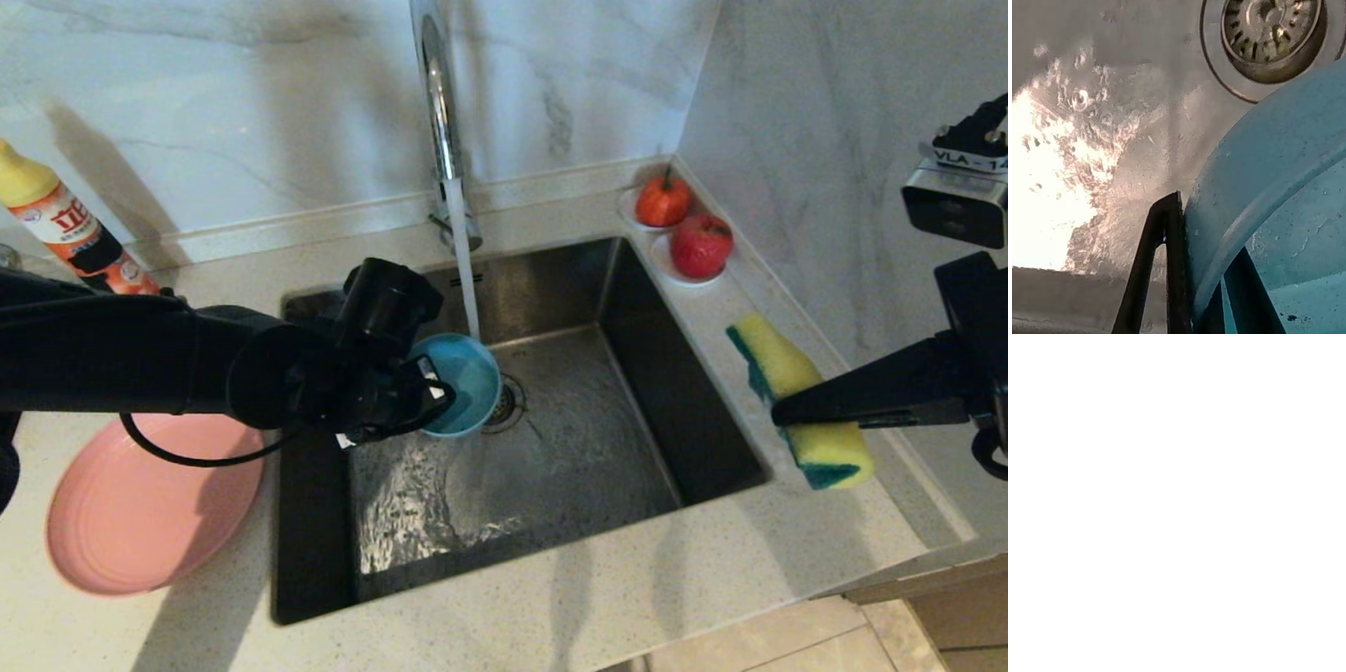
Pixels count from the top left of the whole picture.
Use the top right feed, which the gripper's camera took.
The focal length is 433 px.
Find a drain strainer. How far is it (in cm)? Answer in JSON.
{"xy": [1270, 21], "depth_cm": 31.3}
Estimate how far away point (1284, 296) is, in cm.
17.9
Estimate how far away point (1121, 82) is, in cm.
31.2
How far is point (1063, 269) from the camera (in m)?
0.343
